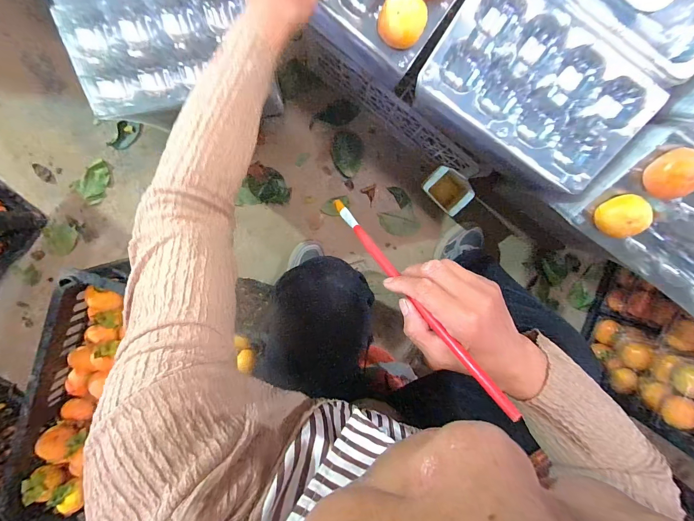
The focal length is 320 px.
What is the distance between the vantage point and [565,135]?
41.2 centimetres

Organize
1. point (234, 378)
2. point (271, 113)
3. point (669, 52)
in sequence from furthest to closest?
point (271, 113), point (669, 52), point (234, 378)

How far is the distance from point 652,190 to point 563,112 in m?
0.14

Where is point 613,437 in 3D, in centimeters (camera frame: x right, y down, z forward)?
(24.7, 16.4, 29.7)

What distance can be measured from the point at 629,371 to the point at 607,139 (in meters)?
0.60

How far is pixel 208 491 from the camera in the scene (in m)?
0.17

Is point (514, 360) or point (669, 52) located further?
point (669, 52)

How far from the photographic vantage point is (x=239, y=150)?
32.0 centimetres

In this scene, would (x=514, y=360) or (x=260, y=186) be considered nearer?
(x=514, y=360)

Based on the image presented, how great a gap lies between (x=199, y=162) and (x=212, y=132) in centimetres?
3.1

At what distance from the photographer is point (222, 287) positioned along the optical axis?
0.27 meters

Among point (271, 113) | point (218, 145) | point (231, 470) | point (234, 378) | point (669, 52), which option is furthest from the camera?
point (271, 113)

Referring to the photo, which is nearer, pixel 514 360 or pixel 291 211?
pixel 514 360

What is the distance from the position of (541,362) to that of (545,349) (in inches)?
1.01

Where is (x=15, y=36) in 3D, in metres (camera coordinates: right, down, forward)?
(-0.745, -0.505, 0.719)

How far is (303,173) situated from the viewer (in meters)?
0.78

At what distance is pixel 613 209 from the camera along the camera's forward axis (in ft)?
1.28

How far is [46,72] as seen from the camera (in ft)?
2.41

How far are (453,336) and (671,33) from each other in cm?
44.3

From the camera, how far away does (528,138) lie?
423mm

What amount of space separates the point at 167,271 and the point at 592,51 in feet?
1.67

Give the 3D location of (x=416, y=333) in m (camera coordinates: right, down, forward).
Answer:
(0.058, 0.061, 0.270)

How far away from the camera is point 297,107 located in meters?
0.74
